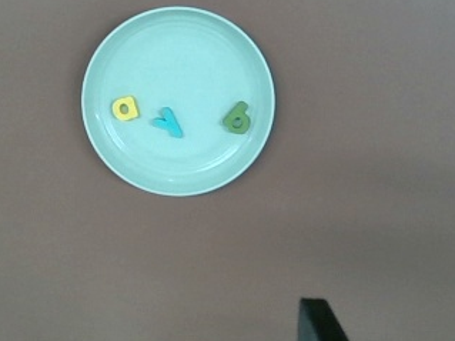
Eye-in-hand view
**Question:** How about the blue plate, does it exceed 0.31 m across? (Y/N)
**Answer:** N

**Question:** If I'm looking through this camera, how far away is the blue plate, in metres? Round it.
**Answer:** 0.58 m

